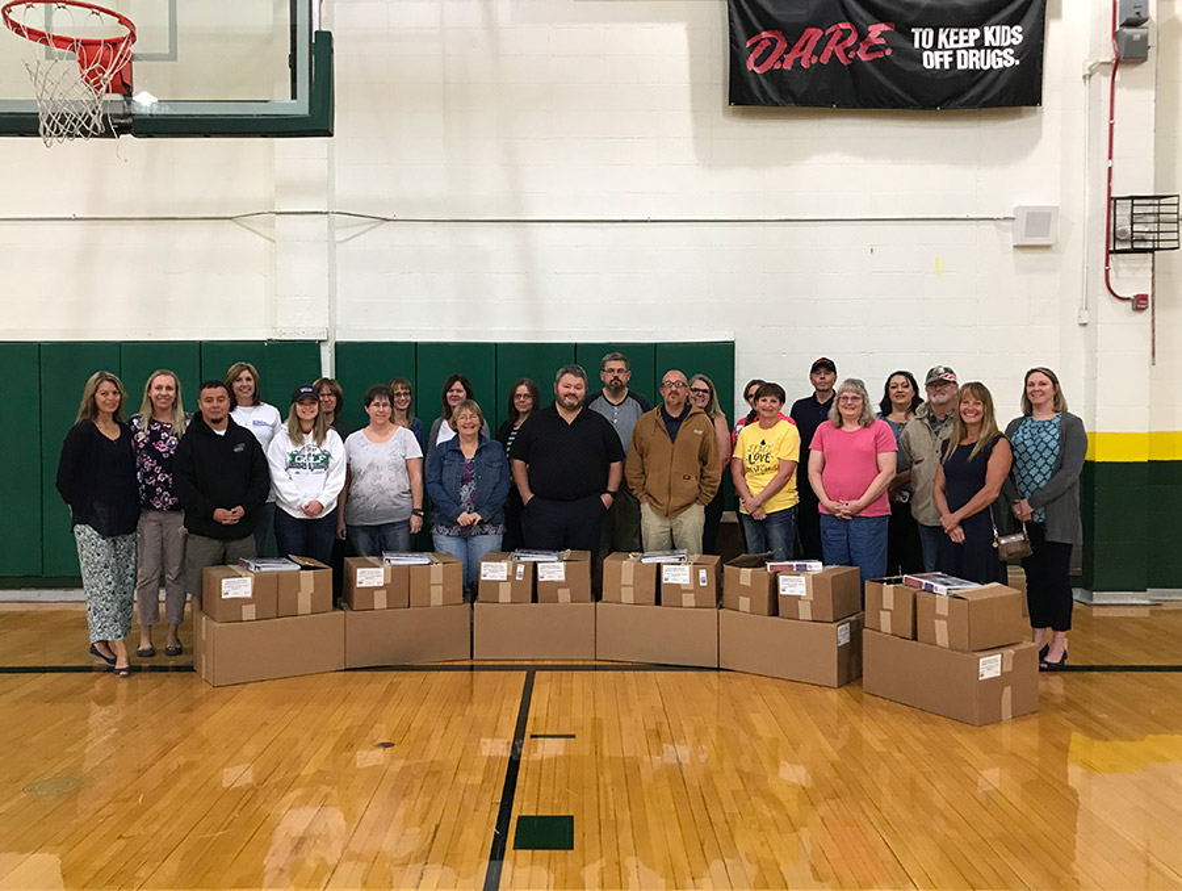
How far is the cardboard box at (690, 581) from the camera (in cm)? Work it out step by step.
Endpoints: (659, 581), (721, 581)
Real size ≈ 32.2 cm
Size in the image = 721 - 659 = 62 px
Focal length ≈ 950 px
Distance from the camera = focal length * real size / size in the image = 950 * 32.2 / 62 = 493.4 cm
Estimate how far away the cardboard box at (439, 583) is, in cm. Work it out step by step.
Endpoints: (408, 581), (463, 581)
Real size ≈ 29.4 cm
Size in the image = 463 - 408 = 55 px
Distance from the camera = focal length * real size / size in the image = 950 * 29.4 / 55 = 507.8 cm
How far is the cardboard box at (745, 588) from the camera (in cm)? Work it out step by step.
Endpoints: (749, 554), (749, 614)
Real size ≈ 30.4 cm
Size in the image = 614 - 554 = 60 px
Distance from the camera = focal length * real size / size in the image = 950 * 30.4 / 60 = 481.3 cm
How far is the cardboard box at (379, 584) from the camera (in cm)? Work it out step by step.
Endpoints: (343, 584), (409, 584)
Real size ≈ 34.5 cm
Size in the image = 409 - 343 = 66 px
Distance from the camera = focal length * real size / size in the image = 950 * 34.5 / 66 = 496.6 cm
